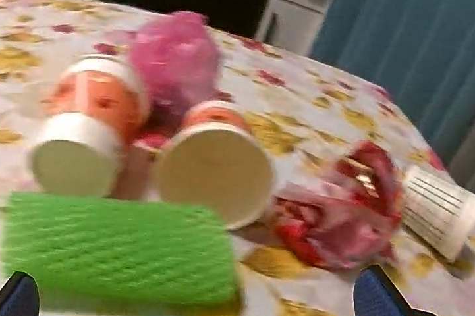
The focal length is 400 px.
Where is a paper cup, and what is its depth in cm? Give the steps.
Position in the image: (214, 163)
Opposite edges: (170, 141), (273, 185)
Size in pixels = sqrt((273 - 170)^2 + (185 - 141)^2) = 112 px
Physical size ≈ 6.9 cm
Depth = focal length * physical size / size in pixels = 400 * 6.9 / 112 = 24.6 cm
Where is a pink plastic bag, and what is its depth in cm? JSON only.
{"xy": [174, 53], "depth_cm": 30.4}
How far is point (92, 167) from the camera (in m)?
0.226
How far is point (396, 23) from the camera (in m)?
0.902
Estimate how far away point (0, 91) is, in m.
0.321
